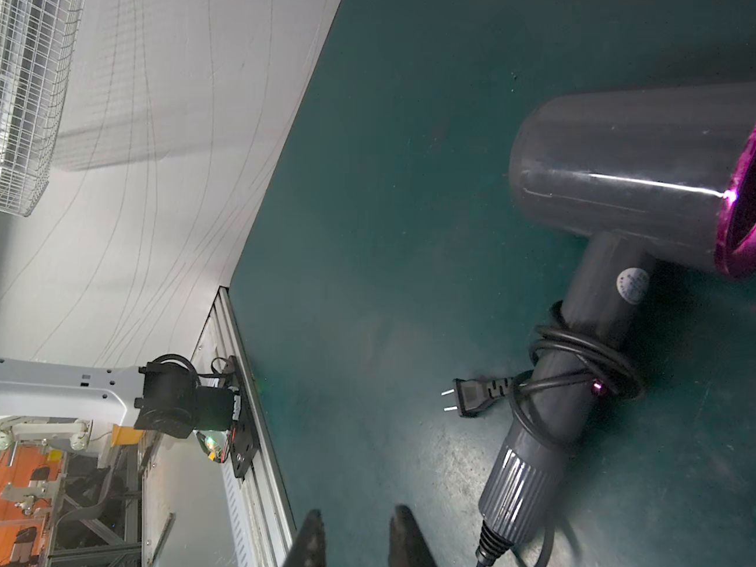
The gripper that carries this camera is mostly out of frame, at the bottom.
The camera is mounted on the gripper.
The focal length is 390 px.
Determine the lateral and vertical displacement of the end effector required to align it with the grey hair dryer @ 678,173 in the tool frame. right: 13.8 cm, up: 6.1 cm
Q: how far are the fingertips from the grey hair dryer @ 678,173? 18.9 cm
